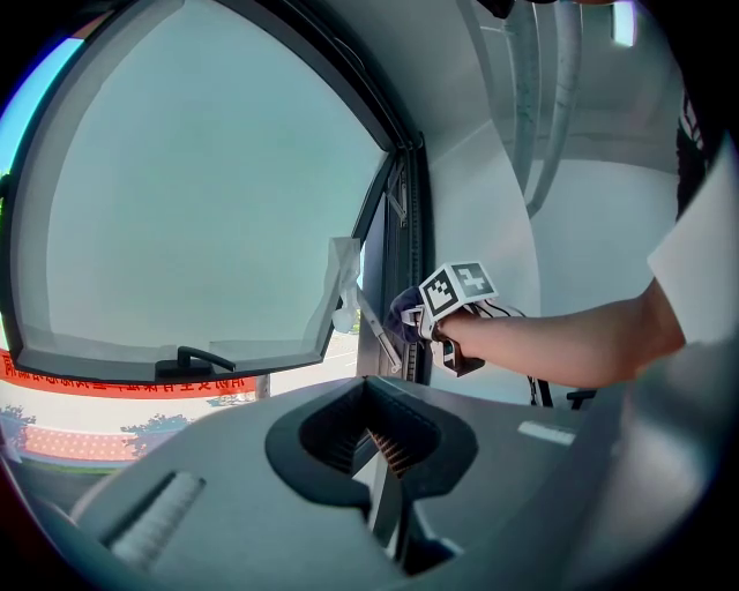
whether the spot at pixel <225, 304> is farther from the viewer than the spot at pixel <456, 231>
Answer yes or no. no
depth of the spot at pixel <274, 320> 417 millimeters
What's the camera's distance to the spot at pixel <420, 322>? 281 millimeters
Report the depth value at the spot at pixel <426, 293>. 250 millimeters
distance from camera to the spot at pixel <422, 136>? 515 millimeters
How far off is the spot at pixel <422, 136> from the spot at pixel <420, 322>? 698 millimeters
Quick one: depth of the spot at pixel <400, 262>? 475 millimeters
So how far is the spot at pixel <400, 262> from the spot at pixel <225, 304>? 438 millimeters
